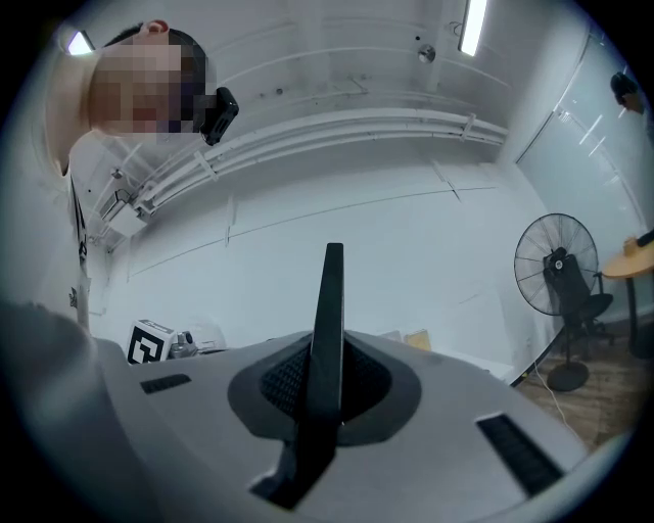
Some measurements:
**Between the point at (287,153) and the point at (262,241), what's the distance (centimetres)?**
89.4cm

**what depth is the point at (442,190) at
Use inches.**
53.4in

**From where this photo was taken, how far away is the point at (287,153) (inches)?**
51.9in

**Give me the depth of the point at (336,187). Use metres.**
1.508m

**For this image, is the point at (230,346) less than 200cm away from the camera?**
Yes

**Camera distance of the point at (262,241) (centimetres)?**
138.1cm

